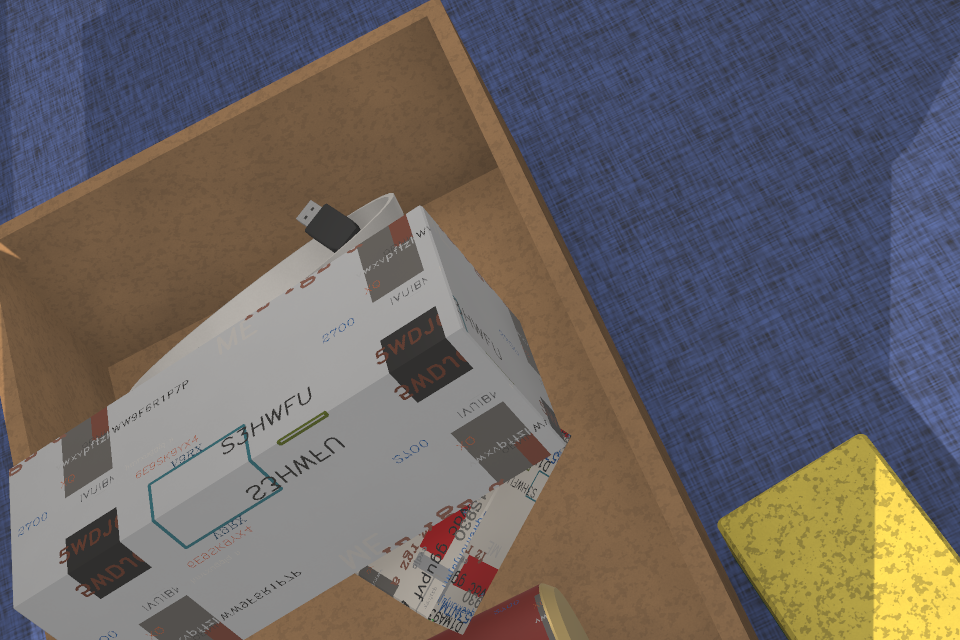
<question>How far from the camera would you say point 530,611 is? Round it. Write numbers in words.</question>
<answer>twenty-nine inches</answer>
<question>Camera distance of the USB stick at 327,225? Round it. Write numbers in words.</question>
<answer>thirty-four inches</answer>
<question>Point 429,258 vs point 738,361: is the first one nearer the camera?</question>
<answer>yes</answer>
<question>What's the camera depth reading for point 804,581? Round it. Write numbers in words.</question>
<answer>twenty-nine inches</answer>
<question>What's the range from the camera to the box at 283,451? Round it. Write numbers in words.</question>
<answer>twenty-six inches</answer>
